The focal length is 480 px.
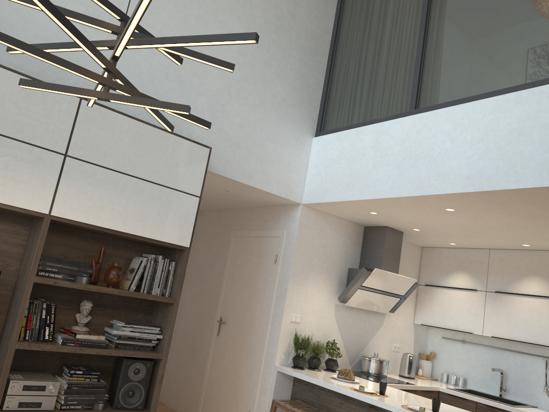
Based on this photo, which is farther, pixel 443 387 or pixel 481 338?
pixel 481 338

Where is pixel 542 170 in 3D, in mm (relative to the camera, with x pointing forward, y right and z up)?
(2997, 1692, 225)

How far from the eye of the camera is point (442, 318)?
18.1ft

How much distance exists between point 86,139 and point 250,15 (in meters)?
2.13

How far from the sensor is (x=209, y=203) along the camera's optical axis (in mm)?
5586

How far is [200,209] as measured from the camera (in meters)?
6.12

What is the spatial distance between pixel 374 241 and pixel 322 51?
2093 mm

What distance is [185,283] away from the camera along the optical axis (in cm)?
608

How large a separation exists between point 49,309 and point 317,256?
2.60 m

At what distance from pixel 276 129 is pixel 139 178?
1.66 metres

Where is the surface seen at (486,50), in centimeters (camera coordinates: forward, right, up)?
(360, 160, 118)

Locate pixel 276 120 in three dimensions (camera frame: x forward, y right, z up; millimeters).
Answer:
(4557, 18, 814)

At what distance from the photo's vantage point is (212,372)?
514 centimetres

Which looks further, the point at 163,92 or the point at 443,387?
the point at 443,387

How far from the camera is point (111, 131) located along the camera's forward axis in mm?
3201

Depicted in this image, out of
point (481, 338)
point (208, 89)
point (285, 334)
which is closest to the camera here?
point (208, 89)

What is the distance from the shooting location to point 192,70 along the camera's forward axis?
401cm

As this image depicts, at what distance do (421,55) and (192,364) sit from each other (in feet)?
13.3

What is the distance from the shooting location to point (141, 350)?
3384mm

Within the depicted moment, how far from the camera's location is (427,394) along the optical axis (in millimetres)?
4896

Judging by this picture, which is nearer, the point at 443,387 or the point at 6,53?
the point at 6,53

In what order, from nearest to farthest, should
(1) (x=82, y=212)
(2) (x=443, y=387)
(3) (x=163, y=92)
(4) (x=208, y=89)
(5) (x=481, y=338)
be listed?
(1) (x=82, y=212), (3) (x=163, y=92), (4) (x=208, y=89), (2) (x=443, y=387), (5) (x=481, y=338)

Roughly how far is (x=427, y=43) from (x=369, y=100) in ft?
2.27
